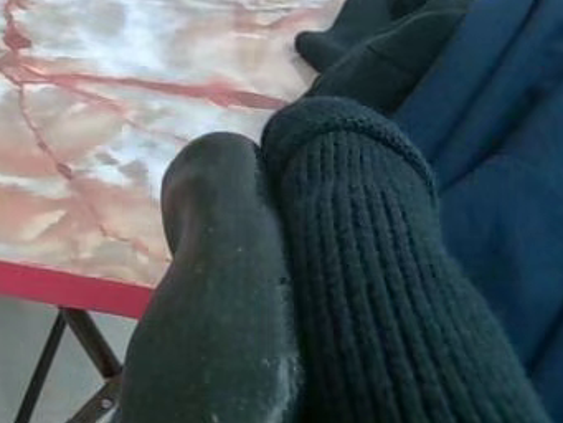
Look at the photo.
[request] The spot at pixel x=129, y=10 nearer to the lens than the spot at pixel x=398, y=299?
a: Yes
b: No
[reply] b
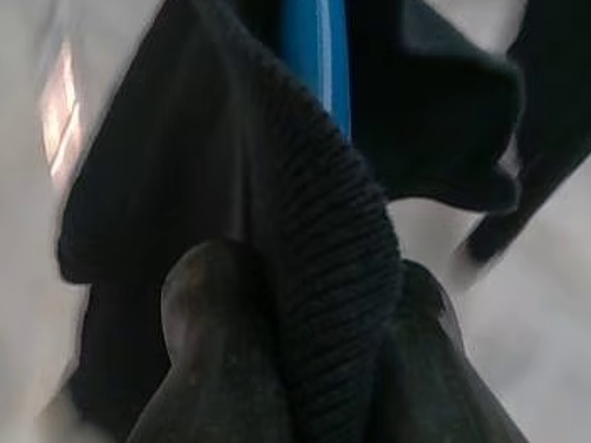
[request] The spot at pixel x=20, y=328 nearer to the lens than the spot at pixel x=331, y=250?
a: Yes
b: No
[reply] b
